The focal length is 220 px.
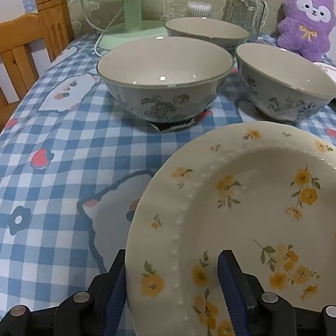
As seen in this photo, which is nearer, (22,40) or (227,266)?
(227,266)

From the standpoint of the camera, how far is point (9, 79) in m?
0.537

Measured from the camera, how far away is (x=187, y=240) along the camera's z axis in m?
0.113

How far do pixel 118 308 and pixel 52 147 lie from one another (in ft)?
0.627

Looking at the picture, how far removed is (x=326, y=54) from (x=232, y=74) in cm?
46.0

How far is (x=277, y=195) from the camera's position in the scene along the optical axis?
0.149 metres

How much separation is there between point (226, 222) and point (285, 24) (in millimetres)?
529

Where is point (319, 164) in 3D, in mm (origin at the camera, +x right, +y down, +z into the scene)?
(117, -7, 145)

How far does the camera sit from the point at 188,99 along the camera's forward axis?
0.559 feet

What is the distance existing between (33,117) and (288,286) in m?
0.324

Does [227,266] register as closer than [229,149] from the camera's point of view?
Yes

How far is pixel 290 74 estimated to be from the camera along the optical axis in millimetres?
249

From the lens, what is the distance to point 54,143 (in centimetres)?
22.0

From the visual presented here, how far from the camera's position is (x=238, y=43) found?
0.837 ft

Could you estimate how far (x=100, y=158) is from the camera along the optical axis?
0.207 metres

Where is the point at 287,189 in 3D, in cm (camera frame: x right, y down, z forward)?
(8.9, 1.4, 15.0)

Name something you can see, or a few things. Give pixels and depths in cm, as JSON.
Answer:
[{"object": "beaded plate", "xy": [263, 215], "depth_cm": 14.2}]

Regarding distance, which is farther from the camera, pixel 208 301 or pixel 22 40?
pixel 22 40
